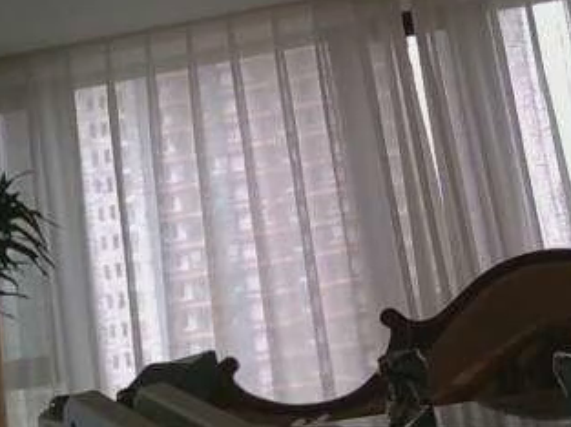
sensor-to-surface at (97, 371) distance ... 3.0 metres
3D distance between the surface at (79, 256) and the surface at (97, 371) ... 0.5 metres
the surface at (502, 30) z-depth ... 2.9 metres
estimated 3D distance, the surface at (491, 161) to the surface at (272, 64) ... 1.0 metres
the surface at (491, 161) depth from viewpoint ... 2.8 metres
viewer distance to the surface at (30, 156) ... 3.2 metres
